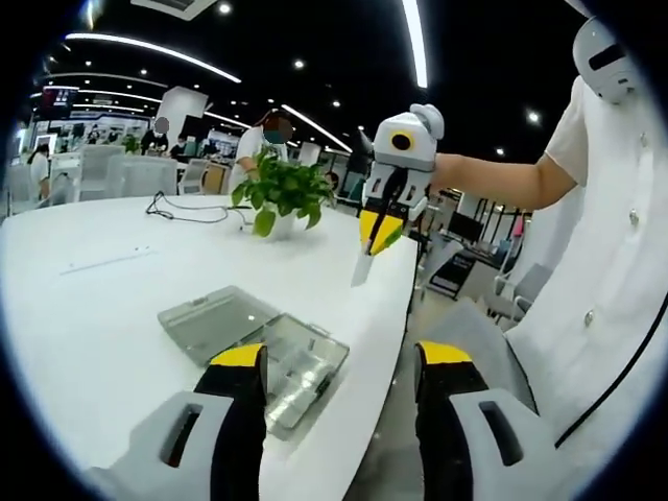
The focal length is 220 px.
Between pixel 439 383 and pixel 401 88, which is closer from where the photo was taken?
pixel 439 383

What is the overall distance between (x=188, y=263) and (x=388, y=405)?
19.25 inches

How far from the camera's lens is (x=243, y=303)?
339mm

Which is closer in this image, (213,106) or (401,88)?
(401,88)

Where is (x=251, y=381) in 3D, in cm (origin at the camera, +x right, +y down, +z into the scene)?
(-3.5, 5.2, 7.1)

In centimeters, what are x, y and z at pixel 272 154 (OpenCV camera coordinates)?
(-23.8, -34.1, 71.6)

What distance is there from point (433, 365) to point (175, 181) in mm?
1330

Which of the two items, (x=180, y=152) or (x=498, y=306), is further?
(x=180, y=152)

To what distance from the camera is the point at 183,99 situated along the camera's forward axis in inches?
128.83

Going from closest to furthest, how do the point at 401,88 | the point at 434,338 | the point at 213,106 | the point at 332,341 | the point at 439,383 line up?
1. the point at 439,383
2. the point at 332,341
3. the point at 434,338
4. the point at 401,88
5. the point at 213,106

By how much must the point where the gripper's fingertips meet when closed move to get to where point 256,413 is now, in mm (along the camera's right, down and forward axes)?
(-36, 6, -51)

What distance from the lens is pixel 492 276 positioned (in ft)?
7.757

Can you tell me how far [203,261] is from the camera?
0.453m

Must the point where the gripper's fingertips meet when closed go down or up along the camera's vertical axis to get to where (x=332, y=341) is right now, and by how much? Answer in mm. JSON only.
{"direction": "down", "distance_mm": 73}

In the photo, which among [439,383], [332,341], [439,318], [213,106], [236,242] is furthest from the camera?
[213,106]

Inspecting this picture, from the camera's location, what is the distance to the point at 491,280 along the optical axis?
7.781ft

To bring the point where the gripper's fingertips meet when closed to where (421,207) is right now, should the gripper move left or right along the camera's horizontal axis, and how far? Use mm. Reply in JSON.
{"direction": "right", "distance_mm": 93}

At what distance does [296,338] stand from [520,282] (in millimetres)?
2346

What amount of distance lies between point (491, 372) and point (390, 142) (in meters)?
0.302

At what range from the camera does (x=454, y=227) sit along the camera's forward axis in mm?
3126

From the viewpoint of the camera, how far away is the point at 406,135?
8.52 inches

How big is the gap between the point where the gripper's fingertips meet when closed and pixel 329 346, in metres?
0.198

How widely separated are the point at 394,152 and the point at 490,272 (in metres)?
2.908

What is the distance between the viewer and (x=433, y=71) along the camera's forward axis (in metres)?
2.039

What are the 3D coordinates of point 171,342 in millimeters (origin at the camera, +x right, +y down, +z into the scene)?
(-234, 130, 220)

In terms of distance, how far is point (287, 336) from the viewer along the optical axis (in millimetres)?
311

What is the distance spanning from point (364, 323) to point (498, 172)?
39.5cm
